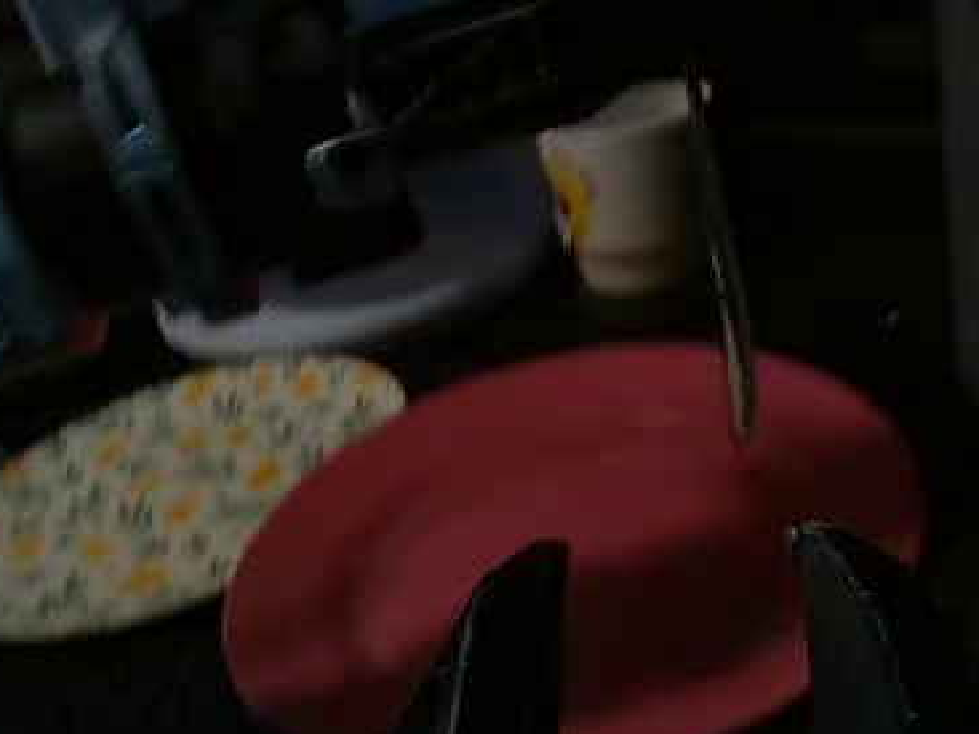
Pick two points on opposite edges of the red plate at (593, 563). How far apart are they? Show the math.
True span ≈ 21.1 cm
Edge pixels: (226, 655), (915, 483)
Apparent span = √((915 − 226)² + (655 − 483)²) = 710 px
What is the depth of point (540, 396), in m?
0.412
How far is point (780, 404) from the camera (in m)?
0.381
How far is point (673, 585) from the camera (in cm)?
31.8
